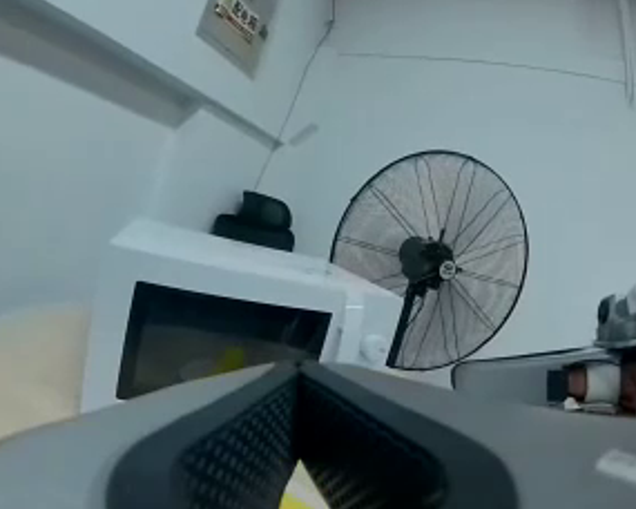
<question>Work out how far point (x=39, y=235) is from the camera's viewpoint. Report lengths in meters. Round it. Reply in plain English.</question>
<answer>Measured from the camera, point (x=39, y=235) is 0.94 meters away.</answer>
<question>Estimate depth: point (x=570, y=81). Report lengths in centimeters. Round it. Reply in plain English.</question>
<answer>In camera coordinates, point (x=570, y=81) has a depth of 137 centimeters.</answer>
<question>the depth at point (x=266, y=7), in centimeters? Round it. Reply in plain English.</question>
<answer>From where the picture was taken, point (x=266, y=7) is about 142 centimeters away.</answer>
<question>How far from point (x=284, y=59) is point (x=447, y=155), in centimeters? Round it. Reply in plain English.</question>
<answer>Between point (x=447, y=155) and point (x=284, y=59), the distance is 109 centimeters.</answer>
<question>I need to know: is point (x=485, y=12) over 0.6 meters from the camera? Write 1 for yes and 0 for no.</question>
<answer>1</answer>
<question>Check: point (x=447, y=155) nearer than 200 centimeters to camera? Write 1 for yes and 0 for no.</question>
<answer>1</answer>
